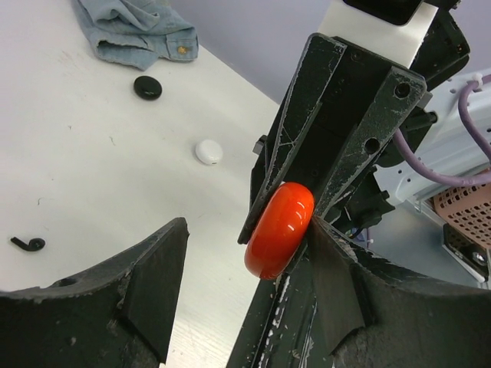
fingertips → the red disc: 25 mm
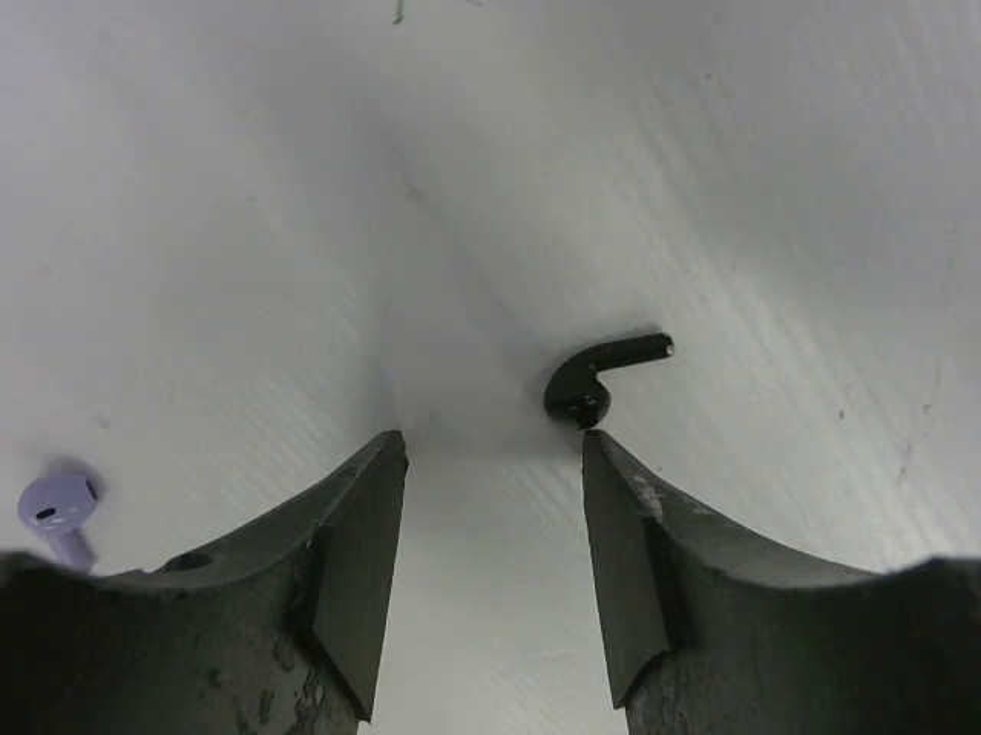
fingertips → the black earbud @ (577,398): 25 mm
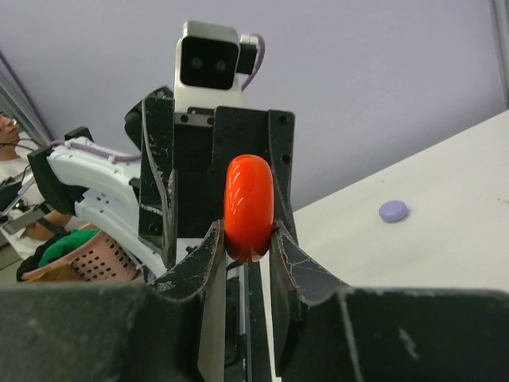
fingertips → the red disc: 33 mm
